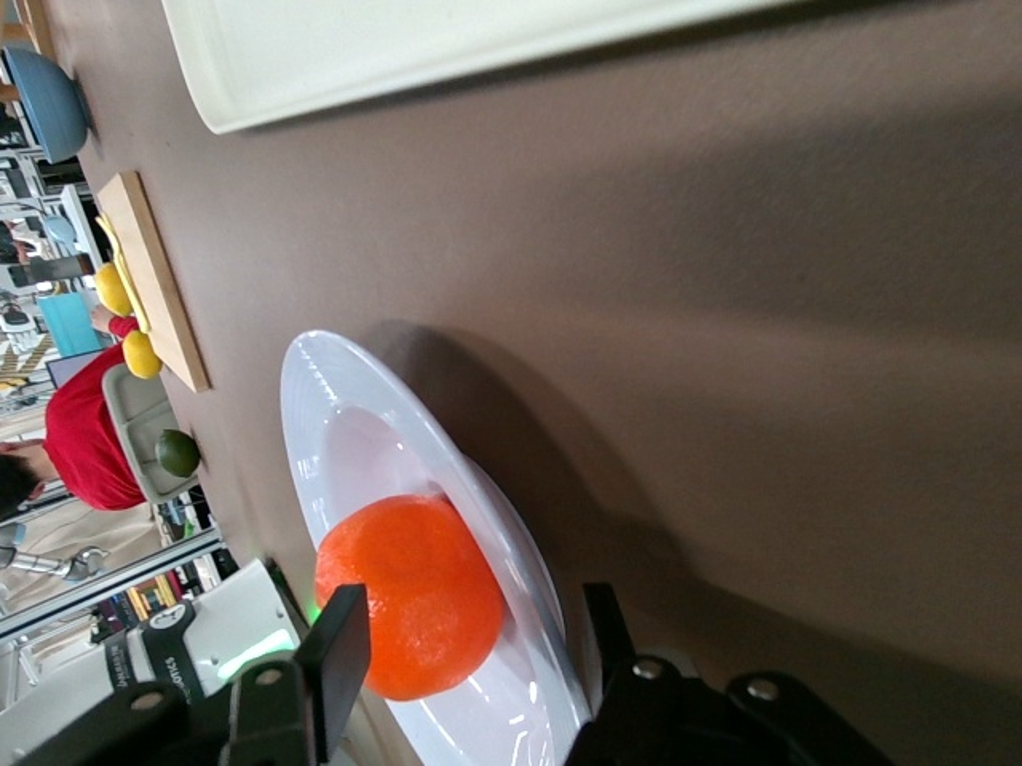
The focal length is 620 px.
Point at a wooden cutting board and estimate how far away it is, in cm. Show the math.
Location: (122, 200)
Opposite edges: (114, 177), (186, 385)
Span in pixels = sqrt((186 - 114)^2 + (385 - 177)^2) = 220 px
True span ≈ 23.5 cm
Distance = focal length * true span / span in pixels = 620 * 23.5 / 220 = 66.2 cm
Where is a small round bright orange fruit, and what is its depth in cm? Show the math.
Location: (406, 546)
Opposite edges: (360, 509), (461, 681)
Span in pixels = sqrt((461 - 360)^2 + (681 - 509)^2) = 199 px
True span ≈ 6.5 cm
Distance = focal length * true span / span in pixels = 620 * 6.5 / 199 = 20.3 cm
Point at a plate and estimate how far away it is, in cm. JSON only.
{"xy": [363, 439], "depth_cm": 26.0}
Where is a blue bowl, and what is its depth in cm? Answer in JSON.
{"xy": [51, 96], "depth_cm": 74.2}
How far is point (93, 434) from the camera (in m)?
1.63
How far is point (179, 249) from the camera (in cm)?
57.0
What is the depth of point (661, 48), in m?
0.11
